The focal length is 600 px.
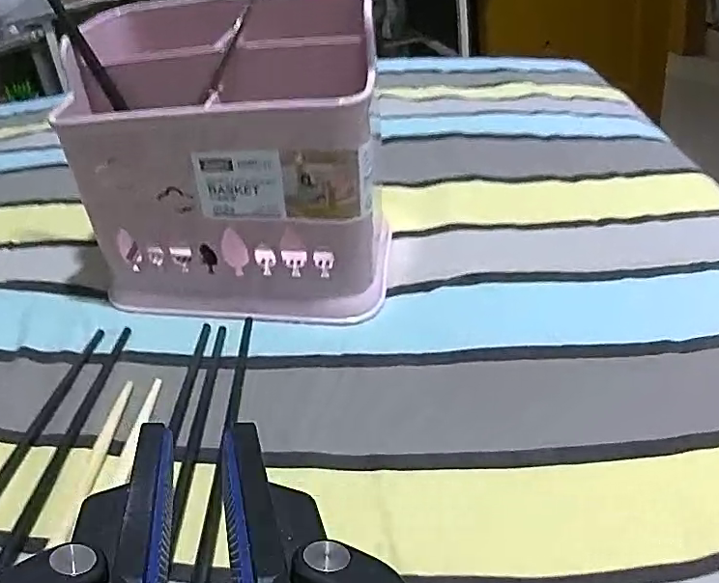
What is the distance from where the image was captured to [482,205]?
1.160 ft

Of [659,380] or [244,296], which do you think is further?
[244,296]

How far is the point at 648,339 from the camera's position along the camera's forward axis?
0.843 ft

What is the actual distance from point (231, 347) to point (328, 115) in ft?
0.38

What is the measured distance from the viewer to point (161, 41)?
11.46 inches

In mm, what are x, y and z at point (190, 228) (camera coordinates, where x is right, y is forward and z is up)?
(-76, 264, 29)

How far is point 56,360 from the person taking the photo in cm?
26.4

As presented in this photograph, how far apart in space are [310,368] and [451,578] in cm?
11.2

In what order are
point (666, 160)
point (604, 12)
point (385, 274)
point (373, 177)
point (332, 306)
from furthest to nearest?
point (604, 12)
point (666, 160)
point (385, 274)
point (332, 306)
point (373, 177)

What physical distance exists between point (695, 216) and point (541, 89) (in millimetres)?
236

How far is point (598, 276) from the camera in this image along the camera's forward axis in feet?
0.96

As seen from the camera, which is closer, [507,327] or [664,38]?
[507,327]

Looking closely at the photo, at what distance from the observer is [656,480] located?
20.6cm

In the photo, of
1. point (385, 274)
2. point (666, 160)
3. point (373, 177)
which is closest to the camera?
point (373, 177)

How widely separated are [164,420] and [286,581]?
0.587 feet

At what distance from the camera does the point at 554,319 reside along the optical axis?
10.73 inches

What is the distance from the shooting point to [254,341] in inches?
10.78

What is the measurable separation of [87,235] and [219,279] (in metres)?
0.13

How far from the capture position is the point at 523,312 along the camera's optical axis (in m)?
0.28

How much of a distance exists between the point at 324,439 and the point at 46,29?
1233 mm

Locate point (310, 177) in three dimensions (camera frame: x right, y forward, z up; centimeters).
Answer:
(-1.9, 24.0, 4.6)

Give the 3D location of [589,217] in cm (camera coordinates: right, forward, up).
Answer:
(13.9, 33.6, 4.2)

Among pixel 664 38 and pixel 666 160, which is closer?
pixel 666 160
